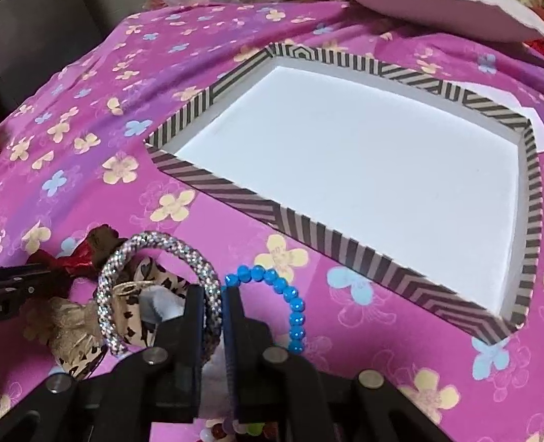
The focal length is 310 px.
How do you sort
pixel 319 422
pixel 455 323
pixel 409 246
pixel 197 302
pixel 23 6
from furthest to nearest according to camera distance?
pixel 23 6, pixel 409 246, pixel 455 323, pixel 197 302, pixel 319 422

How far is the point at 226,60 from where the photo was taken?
41.1cm

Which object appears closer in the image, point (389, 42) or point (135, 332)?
point (135, 332)

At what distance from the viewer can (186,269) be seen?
0.722 ft

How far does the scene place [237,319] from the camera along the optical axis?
0.300ft

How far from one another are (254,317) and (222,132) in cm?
19.6

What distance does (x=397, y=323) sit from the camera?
0.18m

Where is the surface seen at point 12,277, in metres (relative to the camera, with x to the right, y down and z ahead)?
(-0.191, 0.046, 0.170)

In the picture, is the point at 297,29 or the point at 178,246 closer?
the point at 178,246

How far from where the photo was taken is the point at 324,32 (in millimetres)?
449

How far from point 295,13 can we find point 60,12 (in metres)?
1.14

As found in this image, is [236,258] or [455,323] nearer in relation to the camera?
[455,323]

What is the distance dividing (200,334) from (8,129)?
672 millimetres

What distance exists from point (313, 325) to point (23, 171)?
1.363ft

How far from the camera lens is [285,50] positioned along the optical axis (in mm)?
358

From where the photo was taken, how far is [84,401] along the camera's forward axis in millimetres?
54

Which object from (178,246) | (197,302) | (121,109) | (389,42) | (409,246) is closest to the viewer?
(197,302)

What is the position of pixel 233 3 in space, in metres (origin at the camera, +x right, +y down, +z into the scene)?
(-0.071, -0.572, 0.669)

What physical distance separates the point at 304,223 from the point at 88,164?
27.4 cm

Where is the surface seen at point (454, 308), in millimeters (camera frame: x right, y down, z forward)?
(111, 50, 156)

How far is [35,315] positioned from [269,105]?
0.32m

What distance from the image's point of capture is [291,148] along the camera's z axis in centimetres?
28.1

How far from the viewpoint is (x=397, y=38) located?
0.41 m
